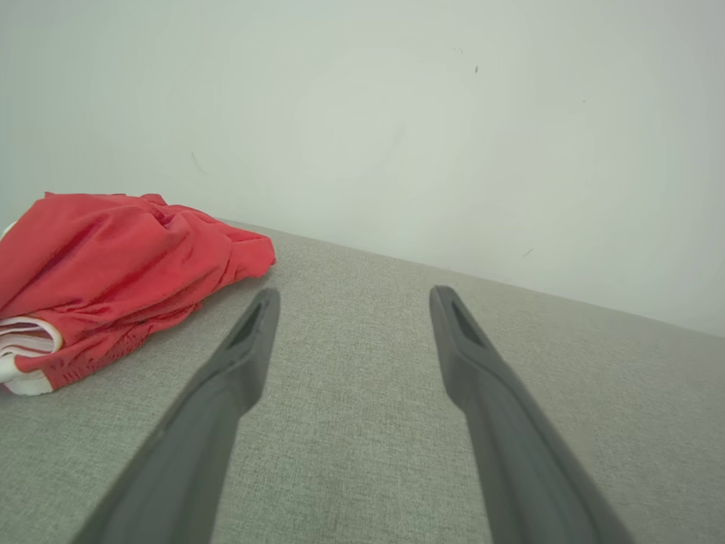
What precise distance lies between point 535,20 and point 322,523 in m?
0.643

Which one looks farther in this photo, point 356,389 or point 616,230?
point 616,230

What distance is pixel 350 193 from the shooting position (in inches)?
25.22

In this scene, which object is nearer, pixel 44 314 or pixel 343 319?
pixel 44 314

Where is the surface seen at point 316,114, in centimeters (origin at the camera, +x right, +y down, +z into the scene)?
(-7.3, -25.2, 59.3)

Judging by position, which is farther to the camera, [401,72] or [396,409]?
[401,72]

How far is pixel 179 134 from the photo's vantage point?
62.0 centimetres

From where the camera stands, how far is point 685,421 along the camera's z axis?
31.3 centimetres

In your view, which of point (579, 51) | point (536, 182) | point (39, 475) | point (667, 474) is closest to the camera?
point (39, 475)

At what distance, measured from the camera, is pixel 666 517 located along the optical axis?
229mm

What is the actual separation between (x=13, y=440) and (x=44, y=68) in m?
0.682

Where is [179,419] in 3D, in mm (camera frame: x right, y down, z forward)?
(-34, 27, 65)

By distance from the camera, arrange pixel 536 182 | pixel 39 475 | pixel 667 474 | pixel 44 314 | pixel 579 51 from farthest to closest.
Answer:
pixel 536 182 > pixel 579 51 > pixel 667 474 > pixel 44 314 > pixel 39 475

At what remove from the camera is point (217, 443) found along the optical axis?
68mm

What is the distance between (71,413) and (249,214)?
0.498 m

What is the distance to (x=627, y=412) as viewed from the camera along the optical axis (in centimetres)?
30.7

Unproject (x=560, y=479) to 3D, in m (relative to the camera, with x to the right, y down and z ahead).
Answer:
(0.032, 0.033, 0.057)

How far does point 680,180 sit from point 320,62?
0.600m

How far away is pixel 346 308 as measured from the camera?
35.4 cm

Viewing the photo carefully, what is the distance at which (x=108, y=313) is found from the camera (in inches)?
8.65

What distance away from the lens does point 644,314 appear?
2.269 ft

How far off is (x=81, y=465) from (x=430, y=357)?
0.819 ft

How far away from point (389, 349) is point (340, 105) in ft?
1.412
